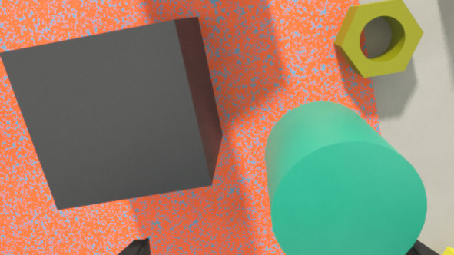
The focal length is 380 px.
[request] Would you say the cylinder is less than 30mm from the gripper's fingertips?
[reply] No
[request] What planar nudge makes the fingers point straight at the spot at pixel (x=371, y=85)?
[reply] 40mm right; 60mm up
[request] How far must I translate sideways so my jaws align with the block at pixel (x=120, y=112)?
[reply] 47mm left
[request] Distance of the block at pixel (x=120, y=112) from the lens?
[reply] Approximately 108mm
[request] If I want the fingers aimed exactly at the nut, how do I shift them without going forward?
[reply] 46mm right; 78mm up
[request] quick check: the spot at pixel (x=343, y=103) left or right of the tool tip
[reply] Right
